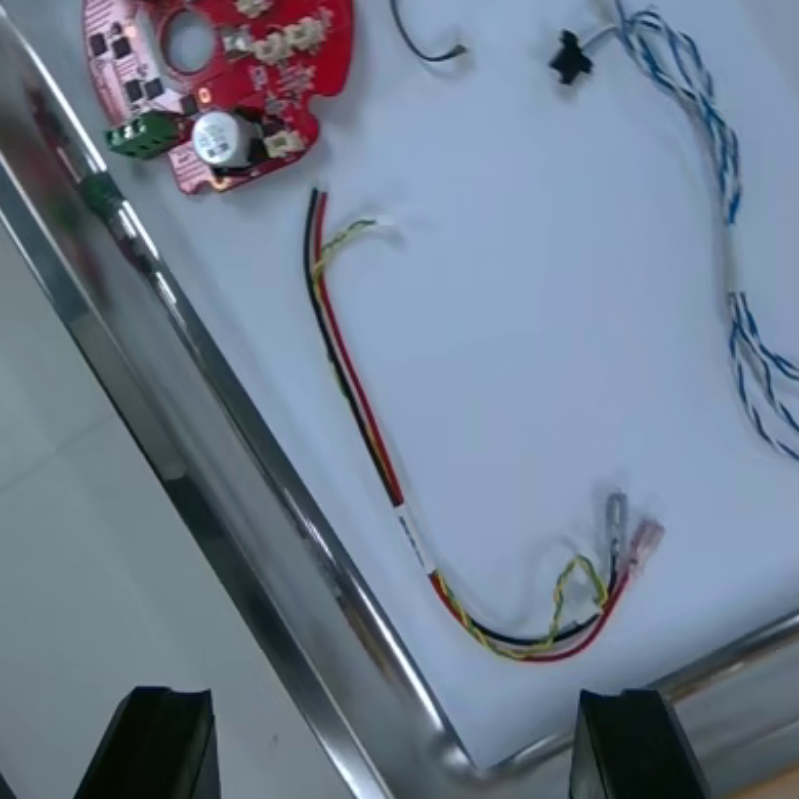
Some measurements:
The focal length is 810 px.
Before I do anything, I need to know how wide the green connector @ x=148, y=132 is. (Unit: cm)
1.4 cm
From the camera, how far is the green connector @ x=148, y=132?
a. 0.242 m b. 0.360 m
a
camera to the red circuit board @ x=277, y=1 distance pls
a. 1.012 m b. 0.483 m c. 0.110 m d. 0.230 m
d
